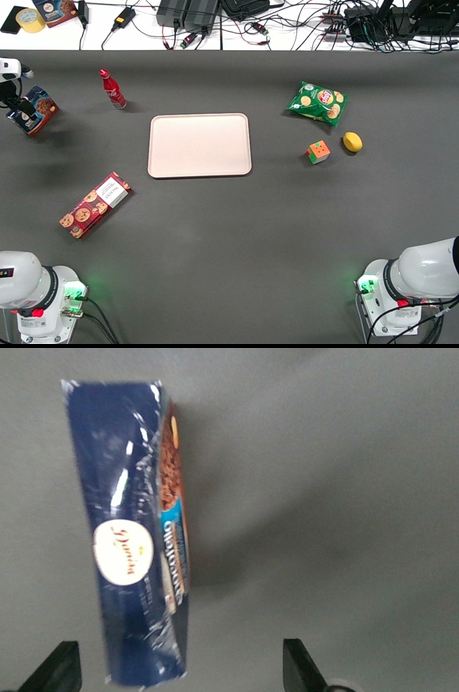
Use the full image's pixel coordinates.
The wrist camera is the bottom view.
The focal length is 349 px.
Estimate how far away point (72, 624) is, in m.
0.277
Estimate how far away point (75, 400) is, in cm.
12.2
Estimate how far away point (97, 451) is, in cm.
12.6
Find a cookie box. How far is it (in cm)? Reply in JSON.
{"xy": [130, 569], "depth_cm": 13.9}
